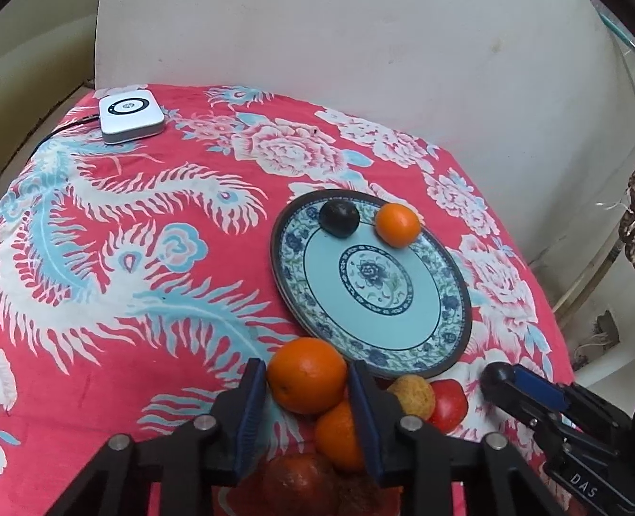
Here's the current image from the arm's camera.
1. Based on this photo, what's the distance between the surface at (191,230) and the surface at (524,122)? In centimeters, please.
Approx. 59.9 cm
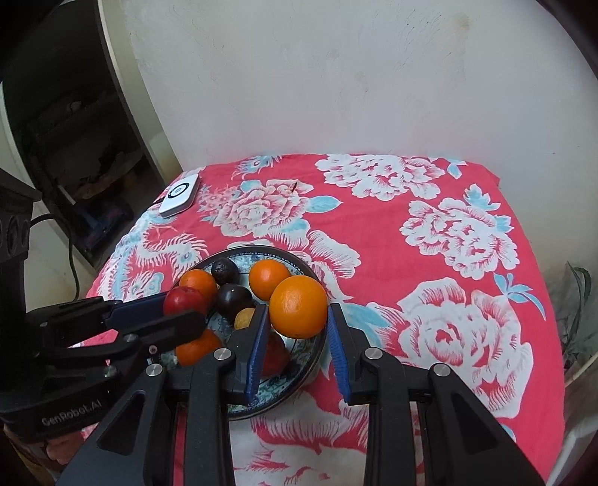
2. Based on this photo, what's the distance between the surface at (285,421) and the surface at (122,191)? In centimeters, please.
Approx. 284.4 cm
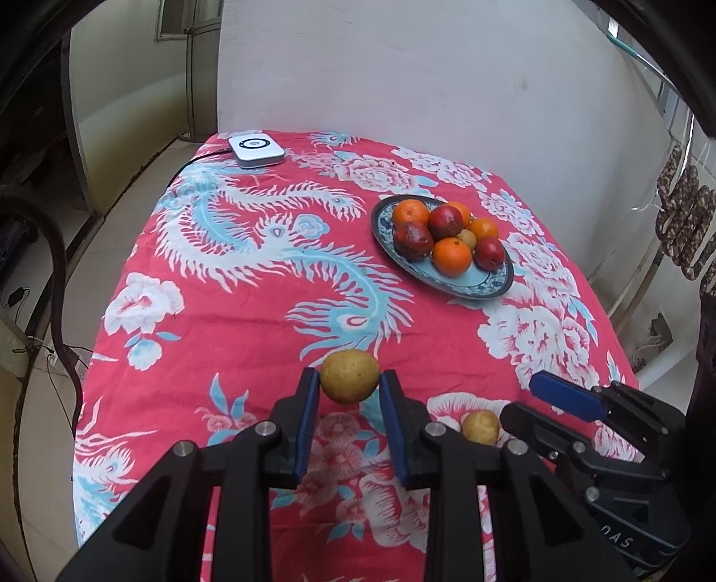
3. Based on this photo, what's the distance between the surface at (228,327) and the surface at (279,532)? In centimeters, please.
Approx. 12.3 cm
